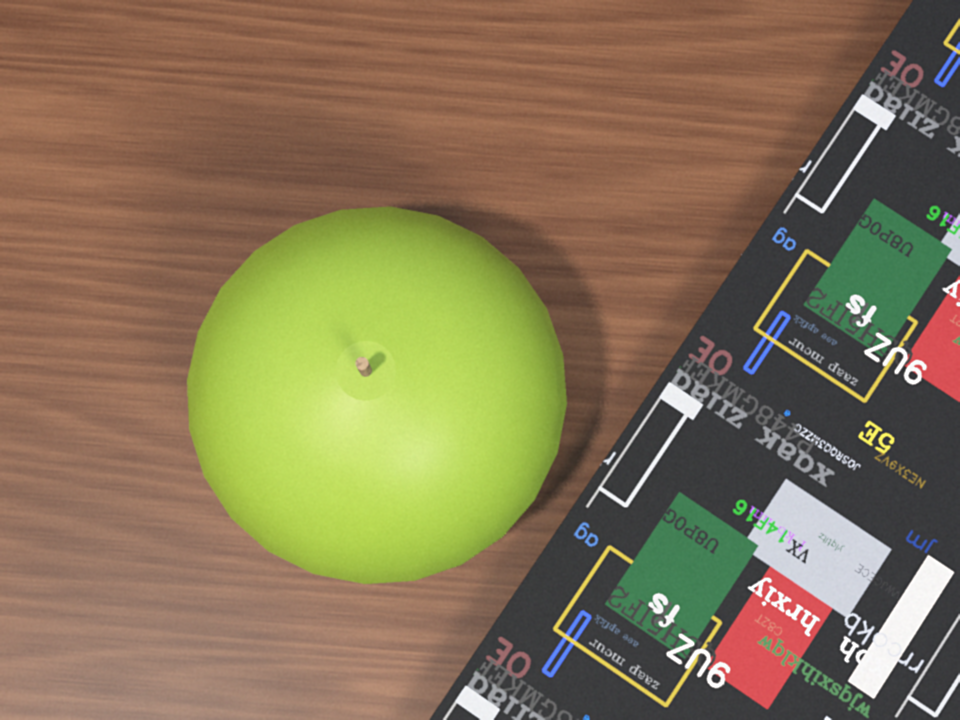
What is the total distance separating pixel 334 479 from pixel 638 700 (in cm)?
10.0

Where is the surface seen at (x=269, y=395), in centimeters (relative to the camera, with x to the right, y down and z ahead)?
(-4.2, 0.7, 32.3)

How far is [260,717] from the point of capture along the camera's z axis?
1.263 feet

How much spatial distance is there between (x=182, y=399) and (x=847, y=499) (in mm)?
160

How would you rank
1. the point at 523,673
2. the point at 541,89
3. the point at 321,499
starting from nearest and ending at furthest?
1. the point at 321,499
2. the point at 523,673
3. the point at 541,89

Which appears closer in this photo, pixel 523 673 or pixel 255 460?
pixel 255 460

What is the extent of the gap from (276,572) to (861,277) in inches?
6.16

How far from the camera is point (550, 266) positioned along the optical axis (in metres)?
0.401

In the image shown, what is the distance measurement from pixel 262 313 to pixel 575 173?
0.108 meters

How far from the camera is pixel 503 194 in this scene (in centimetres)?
40.3

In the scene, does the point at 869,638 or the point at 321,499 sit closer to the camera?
the point at 321,499

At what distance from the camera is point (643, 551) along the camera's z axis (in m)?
0.380

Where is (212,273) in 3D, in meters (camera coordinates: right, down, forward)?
(-0.066, -0.021, 0.401)

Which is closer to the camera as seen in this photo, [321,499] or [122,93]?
[321,499]

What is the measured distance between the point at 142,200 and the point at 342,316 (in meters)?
0.103

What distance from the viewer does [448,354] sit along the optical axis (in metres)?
0.323

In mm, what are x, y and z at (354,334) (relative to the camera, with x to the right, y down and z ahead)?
(-25, -5, 322)

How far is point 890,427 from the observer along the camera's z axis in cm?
38.4

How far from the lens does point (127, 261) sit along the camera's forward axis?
0.401m

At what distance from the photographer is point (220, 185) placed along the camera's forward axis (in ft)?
1.325

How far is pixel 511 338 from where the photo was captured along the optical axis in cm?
33.2

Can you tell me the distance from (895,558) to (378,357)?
0.139 metres

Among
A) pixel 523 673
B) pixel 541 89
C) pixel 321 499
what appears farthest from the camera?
pixel 541 89
